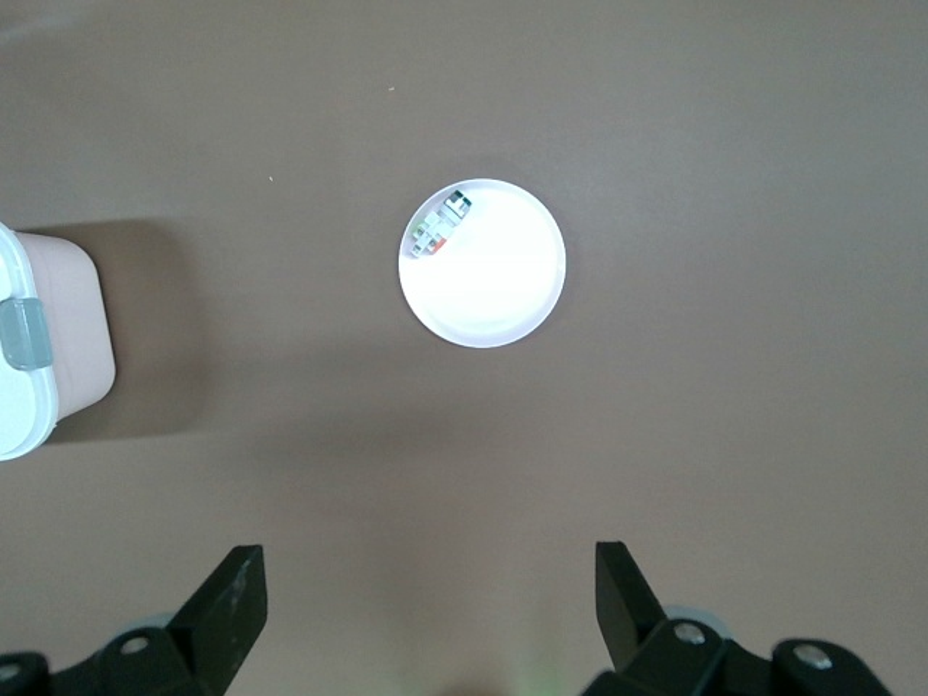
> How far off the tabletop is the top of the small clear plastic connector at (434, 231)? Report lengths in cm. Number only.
3.5
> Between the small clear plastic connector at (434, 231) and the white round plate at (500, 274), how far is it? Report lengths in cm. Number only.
9.0
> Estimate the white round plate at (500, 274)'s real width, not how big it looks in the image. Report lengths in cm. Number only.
18.3
